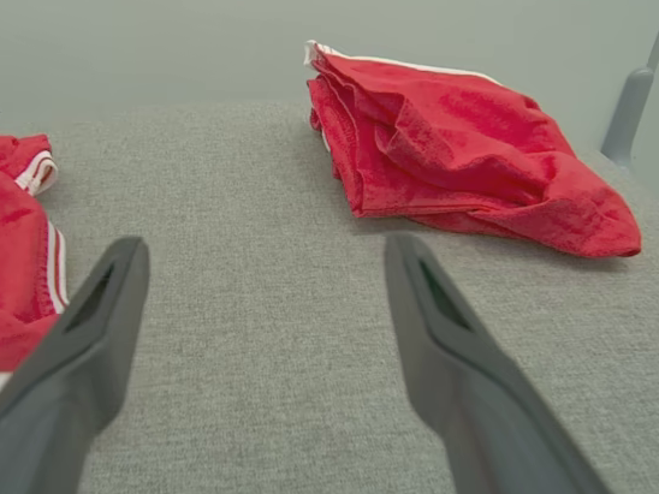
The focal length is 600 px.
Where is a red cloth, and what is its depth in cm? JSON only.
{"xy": [450, 152], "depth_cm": 29.5}
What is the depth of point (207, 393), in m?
0.23
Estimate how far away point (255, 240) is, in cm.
30.5
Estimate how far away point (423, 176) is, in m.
0.30
